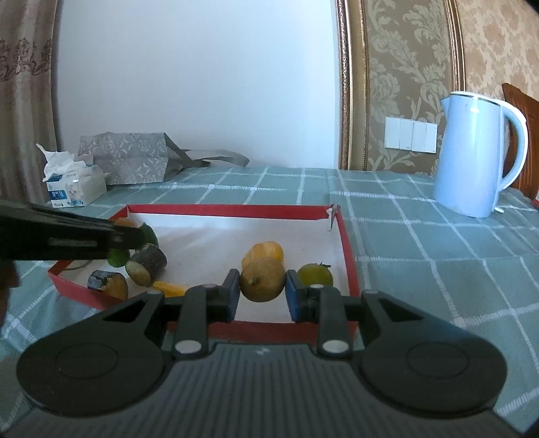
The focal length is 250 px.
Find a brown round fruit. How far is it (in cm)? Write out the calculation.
Pixel: (262, 277)
Opposite edges: (262, 258), (262, 302)
Apparent size = 302 − 258 = 44 px
Real size ≈ 2.5 cm
Distance from the camera = focal length × real size / apparent size = 250 × 2.5 / 44 = 14.2 cm
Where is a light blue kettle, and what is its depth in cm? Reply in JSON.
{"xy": [468, 181], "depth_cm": 35.0}
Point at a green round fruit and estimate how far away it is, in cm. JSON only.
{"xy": [313, 273], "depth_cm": 21.0}
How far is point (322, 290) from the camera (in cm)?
9.4
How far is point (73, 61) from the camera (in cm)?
74.1
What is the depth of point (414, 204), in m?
0.41
